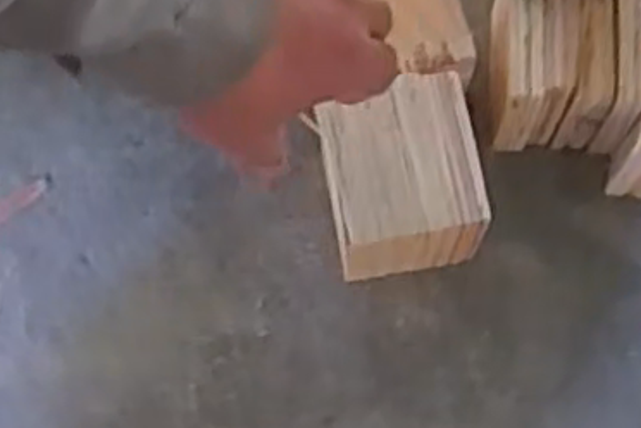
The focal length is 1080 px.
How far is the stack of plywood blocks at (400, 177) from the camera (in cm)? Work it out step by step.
Endpoints: (400, 75), (443, 266)
Actual size ≈ 11.4 cm
Size in the image = √((443 - 400)² + (266 - 75)²) = 196 px
Depth = focal length · actual size / size in the image = 1080 · 11.4 / 196 = 62.8 cm
